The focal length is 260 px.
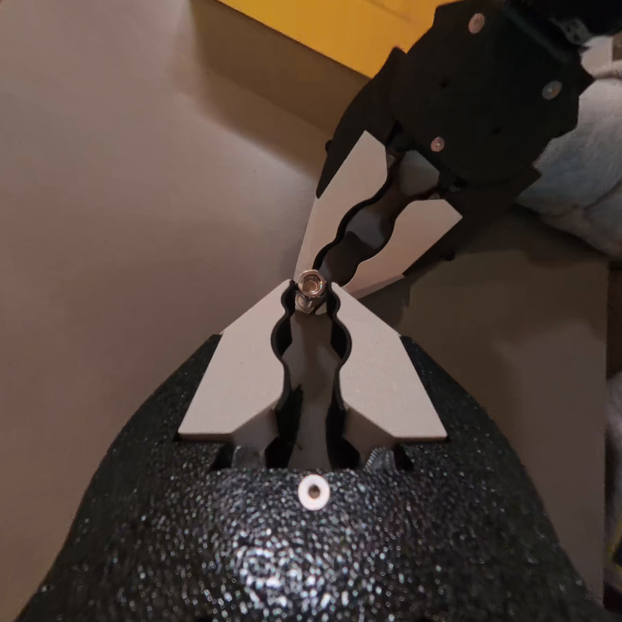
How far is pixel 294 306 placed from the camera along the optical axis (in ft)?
0.421

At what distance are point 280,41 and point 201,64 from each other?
80mm

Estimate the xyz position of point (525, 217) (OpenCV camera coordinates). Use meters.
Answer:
(0.181, -0.079, 0.221)

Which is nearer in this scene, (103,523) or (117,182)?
(103,523)

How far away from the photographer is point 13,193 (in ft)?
0.635

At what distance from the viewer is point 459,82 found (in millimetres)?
112

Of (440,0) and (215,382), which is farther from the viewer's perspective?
(440,0)

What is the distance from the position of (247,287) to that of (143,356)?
8.2 centimetres

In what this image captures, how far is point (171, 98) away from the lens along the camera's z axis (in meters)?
0.226

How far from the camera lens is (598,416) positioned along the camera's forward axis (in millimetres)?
183

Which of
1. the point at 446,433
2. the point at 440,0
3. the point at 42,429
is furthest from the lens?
the point at 440,0

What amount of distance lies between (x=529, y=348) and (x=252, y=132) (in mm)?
279

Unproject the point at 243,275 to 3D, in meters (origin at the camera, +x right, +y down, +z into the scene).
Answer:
(-0.049, -0.026, 0.191)

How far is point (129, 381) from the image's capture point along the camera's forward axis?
0.551 ft

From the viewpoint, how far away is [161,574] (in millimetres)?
40

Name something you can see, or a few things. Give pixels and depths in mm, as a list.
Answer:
- beige table [134, 201]: 199 mm
- yellow box [303, 30]: 240 mm
- nut [311, 284]: 152 mm

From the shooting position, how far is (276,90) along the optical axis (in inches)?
9.32

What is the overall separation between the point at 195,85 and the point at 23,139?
142 millimetres
